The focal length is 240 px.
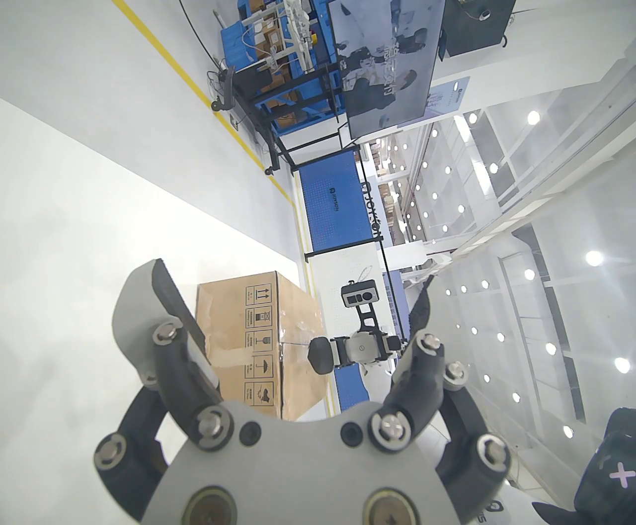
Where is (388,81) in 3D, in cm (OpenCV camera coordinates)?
(75.7, -165.2, 204.2)

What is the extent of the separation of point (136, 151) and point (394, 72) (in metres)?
2.13

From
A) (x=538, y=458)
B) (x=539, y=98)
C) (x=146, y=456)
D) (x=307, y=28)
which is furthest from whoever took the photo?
(x=538, y=458)

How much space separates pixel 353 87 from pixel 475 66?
1.59m

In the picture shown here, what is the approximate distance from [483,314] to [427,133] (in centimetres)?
413.9

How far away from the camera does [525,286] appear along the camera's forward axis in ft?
13.44

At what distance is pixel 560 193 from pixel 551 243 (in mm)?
779

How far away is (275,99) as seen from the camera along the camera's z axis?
2570 millimetres

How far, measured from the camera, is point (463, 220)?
501.6 cm

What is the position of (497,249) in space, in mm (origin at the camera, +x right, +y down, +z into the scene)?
(3885, -353, 4609)

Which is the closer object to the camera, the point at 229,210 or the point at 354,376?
the point at 229,210

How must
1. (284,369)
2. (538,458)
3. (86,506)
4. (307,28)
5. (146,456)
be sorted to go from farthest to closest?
(538,458) → (307,28) → (284,369) → (86,506) → (146,456)

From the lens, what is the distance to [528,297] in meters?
4.05

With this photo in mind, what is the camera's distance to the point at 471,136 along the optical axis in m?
4.35

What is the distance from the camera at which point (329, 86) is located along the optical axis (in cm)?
219.5

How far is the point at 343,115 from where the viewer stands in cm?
301.3

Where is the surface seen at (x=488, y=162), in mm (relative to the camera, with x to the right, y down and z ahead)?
(3430, -1931, 4227)

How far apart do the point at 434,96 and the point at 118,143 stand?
3.32 meters

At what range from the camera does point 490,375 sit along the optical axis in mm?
5211

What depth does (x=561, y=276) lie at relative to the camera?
346.4 cm

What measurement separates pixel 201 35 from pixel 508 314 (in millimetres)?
6350

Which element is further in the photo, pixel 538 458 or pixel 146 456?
pixel 538 458

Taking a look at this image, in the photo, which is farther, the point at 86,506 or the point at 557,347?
the point at 557,347
